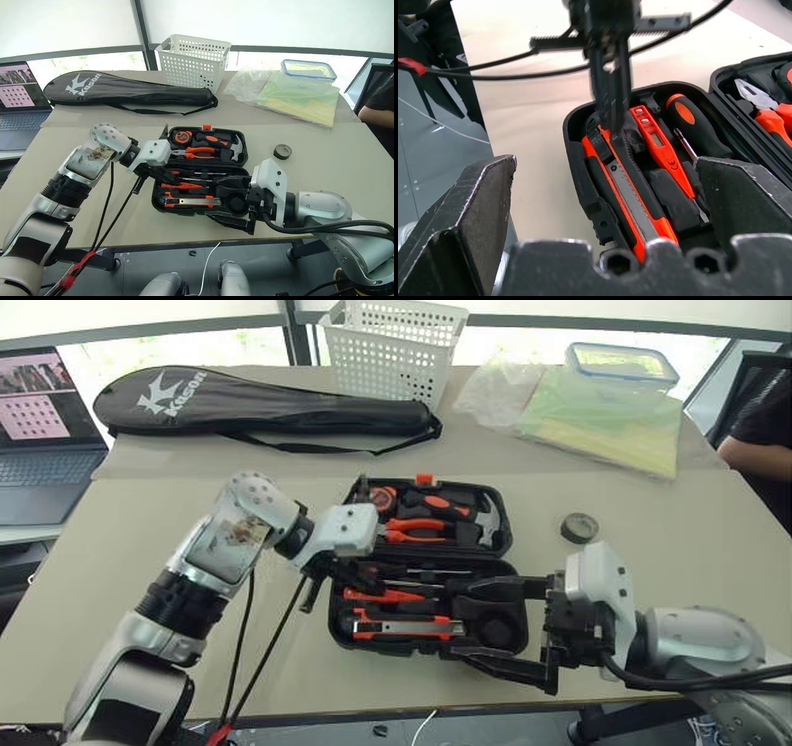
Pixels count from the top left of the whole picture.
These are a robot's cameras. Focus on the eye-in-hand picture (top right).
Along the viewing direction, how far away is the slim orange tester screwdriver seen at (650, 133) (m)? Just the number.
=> 0.257
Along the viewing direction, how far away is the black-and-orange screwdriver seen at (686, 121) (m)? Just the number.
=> 0.259
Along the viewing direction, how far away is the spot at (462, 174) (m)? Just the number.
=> 0.073
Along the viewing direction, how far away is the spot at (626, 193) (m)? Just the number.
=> 0.215
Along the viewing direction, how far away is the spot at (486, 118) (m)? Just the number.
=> 0.322
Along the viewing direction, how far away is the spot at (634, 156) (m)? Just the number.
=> 0.251
